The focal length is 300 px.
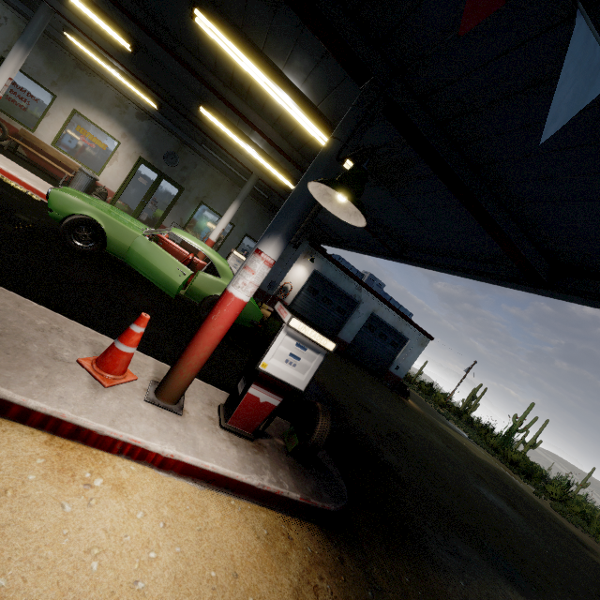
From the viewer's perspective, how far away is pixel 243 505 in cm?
289

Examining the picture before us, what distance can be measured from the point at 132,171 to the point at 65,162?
2.19 meters

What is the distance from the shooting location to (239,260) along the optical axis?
1000 centimetres

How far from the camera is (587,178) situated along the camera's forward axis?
2689 millimetres

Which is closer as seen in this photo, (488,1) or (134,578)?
(488,1)

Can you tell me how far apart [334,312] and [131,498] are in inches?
609

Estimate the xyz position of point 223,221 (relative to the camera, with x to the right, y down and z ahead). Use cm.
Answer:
(-248, -254, 972)

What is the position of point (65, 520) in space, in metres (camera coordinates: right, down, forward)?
(-1.44, 1.35, 1.84)

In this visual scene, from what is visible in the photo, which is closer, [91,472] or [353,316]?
[91,472]

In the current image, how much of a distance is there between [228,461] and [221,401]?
1043 millimetres

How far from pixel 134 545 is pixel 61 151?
45.7 ft

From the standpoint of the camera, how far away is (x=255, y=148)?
7641 mm

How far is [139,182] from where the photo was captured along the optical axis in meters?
12.2

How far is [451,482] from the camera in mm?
8305

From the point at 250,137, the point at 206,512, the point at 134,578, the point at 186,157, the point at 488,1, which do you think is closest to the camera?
the point at 488,1

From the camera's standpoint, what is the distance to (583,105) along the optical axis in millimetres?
1141

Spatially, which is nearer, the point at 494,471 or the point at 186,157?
the point at 186,157

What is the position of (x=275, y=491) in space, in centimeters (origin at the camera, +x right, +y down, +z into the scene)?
(-25, 196, 306)

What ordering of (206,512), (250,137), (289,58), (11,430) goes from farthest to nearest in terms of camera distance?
(250,137) → (289,58) → (206,512) → (11,430)

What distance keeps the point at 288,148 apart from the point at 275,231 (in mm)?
4027

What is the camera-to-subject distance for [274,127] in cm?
596

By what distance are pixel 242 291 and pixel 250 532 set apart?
7.21 ft

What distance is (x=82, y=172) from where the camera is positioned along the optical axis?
10.9 meters
